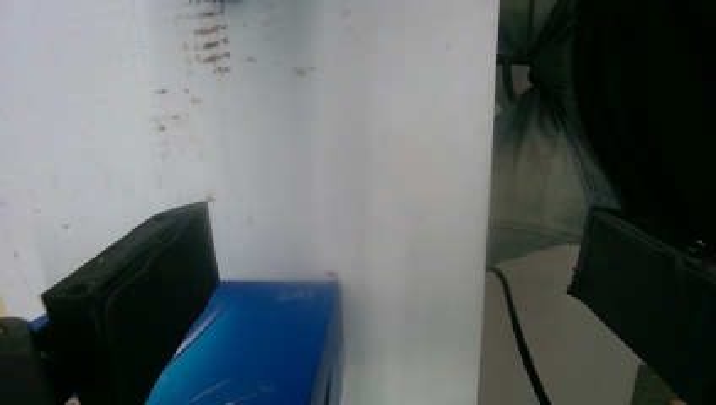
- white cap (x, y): White cap not visible
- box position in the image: (254, 346)
